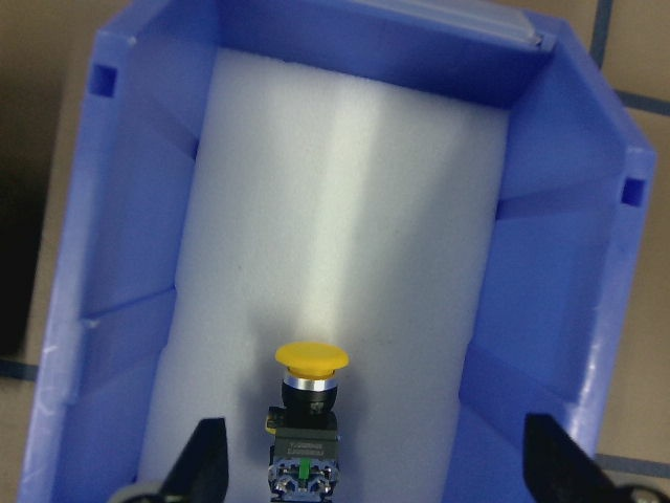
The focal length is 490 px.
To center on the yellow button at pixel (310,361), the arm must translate left.
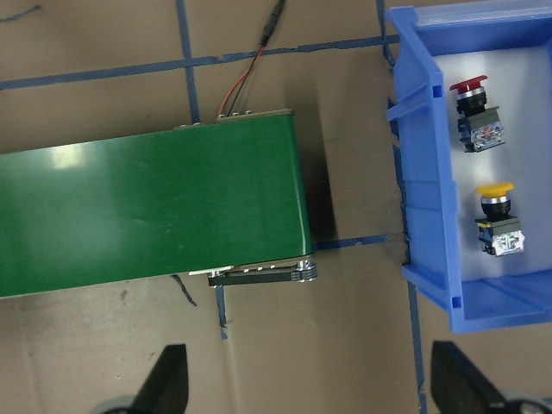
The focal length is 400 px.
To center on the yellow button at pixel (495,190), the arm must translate right.
